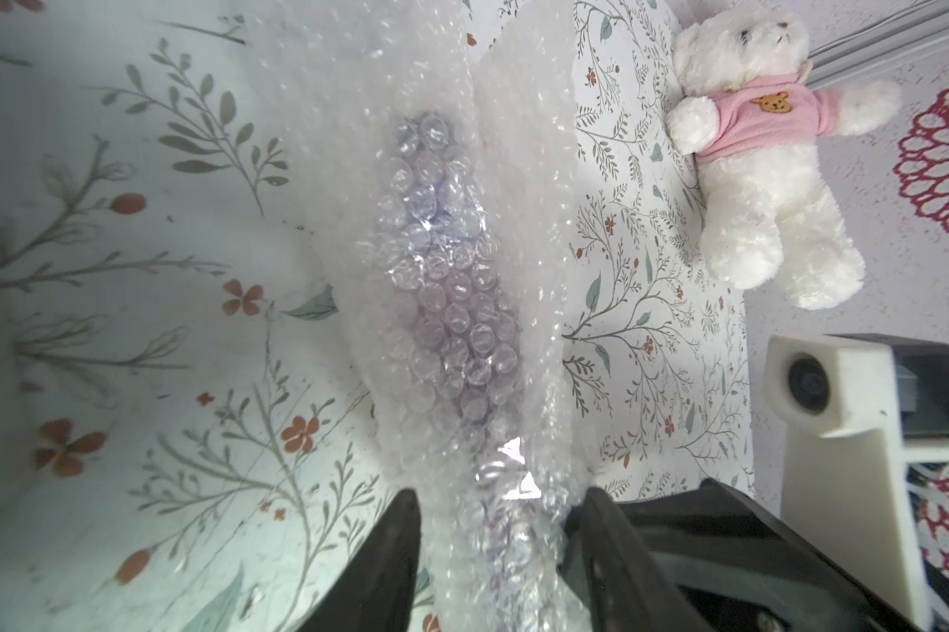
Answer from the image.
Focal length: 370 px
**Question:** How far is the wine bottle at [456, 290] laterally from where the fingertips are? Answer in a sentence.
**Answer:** It comes to 1.6 centimeters to the left.

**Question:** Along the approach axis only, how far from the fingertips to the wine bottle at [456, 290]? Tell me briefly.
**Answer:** Looks like 4.6 centimeters.

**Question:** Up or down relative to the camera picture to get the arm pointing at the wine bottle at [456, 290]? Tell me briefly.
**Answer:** Needs to go up.

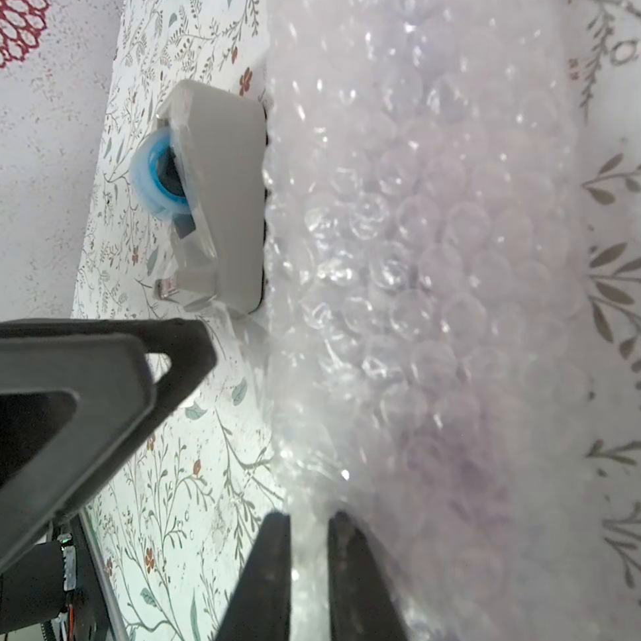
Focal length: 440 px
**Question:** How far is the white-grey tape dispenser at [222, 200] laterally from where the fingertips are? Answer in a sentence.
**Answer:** It comes to 4.8 centimeters to the left.

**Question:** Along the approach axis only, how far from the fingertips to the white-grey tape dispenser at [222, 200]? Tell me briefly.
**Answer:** Looks like 16.3 centimeters.

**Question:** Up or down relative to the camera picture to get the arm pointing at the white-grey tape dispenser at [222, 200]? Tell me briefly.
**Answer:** Needs to go up.

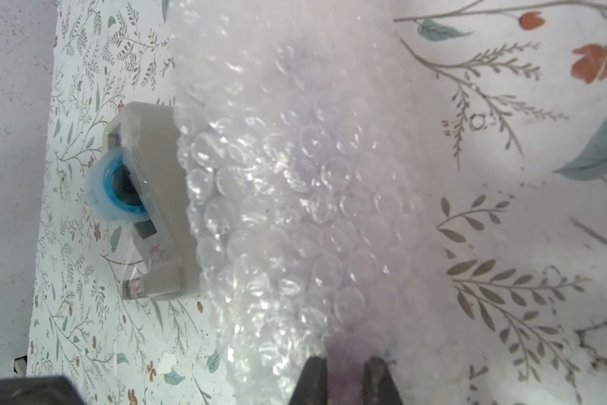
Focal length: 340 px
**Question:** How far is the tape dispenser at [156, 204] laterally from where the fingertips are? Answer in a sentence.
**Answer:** It comes to 11.3 centimeters to the left.

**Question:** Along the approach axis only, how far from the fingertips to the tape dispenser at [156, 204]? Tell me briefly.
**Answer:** Looks like 11.0 centimeters.

